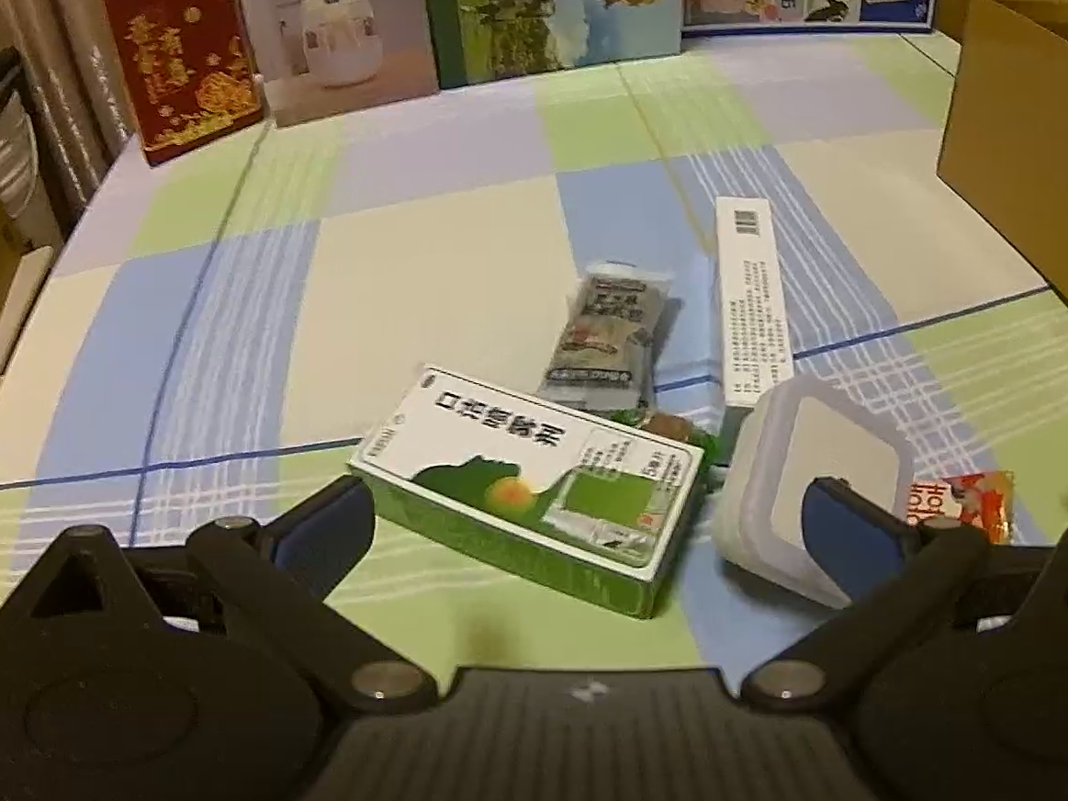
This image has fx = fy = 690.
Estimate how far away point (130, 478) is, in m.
0.260
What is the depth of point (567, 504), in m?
0.218
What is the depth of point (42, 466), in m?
0.261
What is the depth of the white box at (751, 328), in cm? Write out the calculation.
Actual size ≈ 2.8 cm
Edge pixels: (719, 329), (788, 328)
Apparent size = √((788 − 719)² + (329 − 328)²) = 69 px
Depth = focal length × actual size / apparent size = 690 × 2.8 / 69 = 28.0 cm
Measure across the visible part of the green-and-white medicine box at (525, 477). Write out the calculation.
Actual size ≈ 6.2 cm
Edge pixels: (495, 565), (551, 403)
Apparent size = √((551 − 495)² + (565 − 403)²) = 171 px
